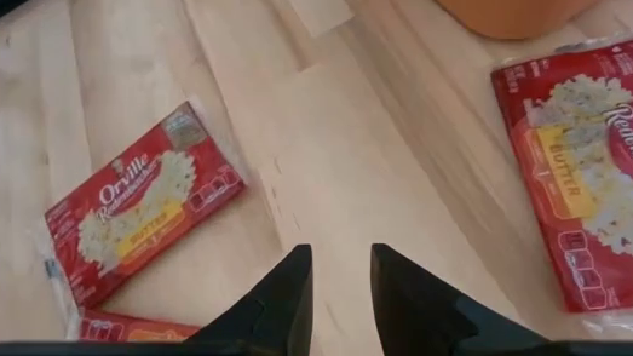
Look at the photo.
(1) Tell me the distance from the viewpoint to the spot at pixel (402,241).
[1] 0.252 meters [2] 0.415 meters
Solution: [1]
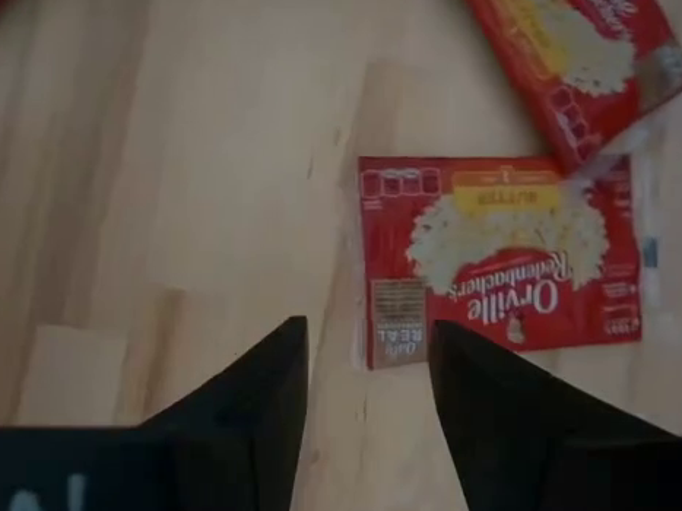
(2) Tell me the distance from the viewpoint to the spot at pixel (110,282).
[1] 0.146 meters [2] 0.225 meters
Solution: [2]
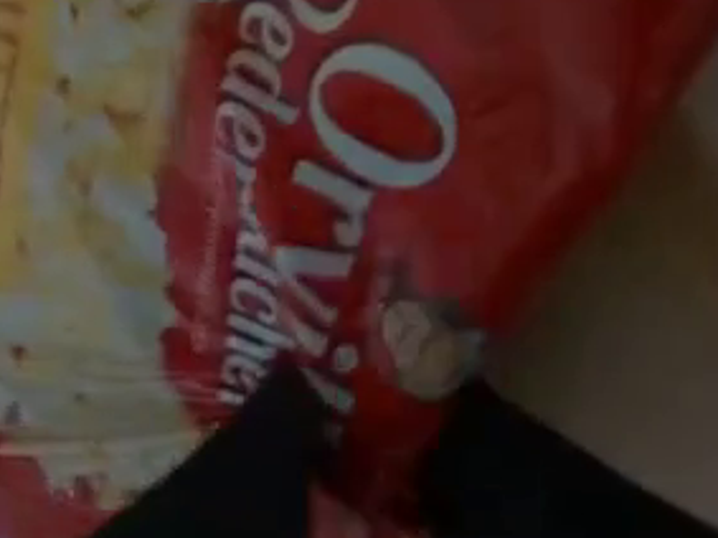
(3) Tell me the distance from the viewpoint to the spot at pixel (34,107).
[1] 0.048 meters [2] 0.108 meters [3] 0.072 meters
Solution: [2]
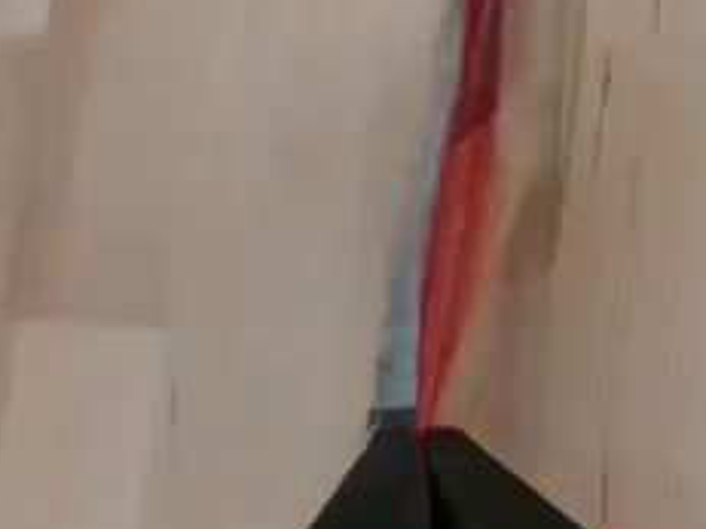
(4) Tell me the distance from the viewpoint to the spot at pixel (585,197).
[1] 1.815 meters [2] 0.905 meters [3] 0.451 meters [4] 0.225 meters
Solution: [4]
